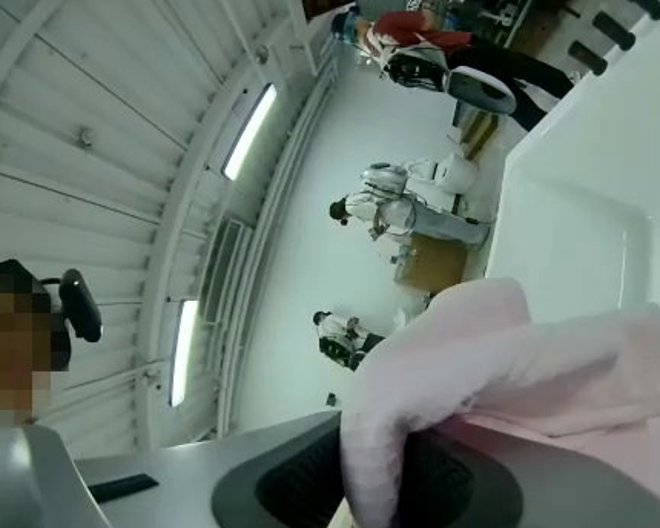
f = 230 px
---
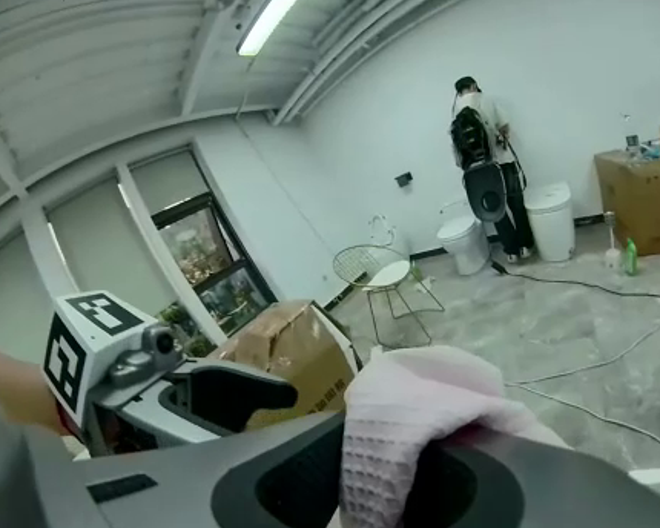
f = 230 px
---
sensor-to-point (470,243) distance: 181 centimetres
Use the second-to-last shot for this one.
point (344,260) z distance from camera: 336 centimetres
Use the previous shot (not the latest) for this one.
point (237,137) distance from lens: 227 centimetres
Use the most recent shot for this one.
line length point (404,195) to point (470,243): 121 centimetres
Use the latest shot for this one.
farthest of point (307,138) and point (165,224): point (307,138)
